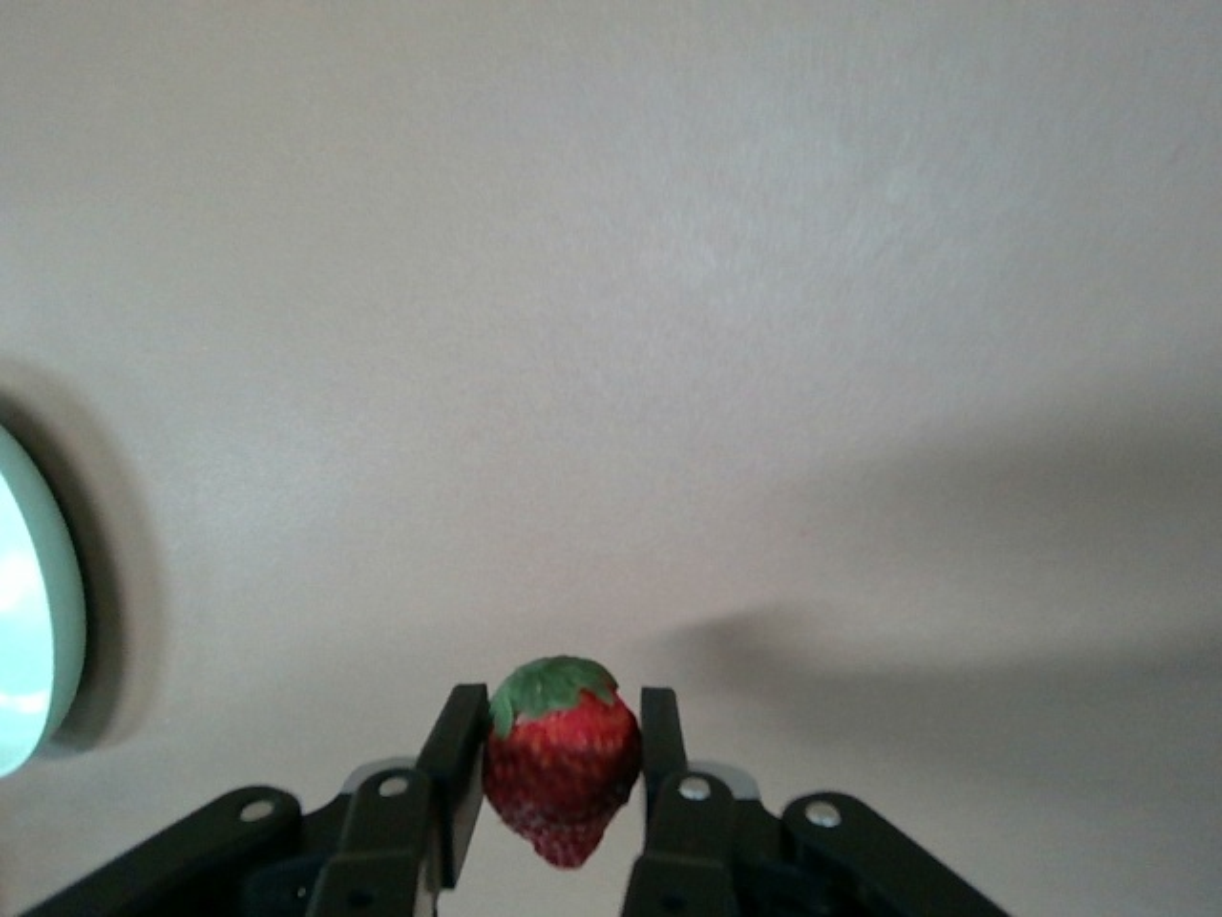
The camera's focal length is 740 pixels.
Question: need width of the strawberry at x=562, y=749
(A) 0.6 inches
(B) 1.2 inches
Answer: B

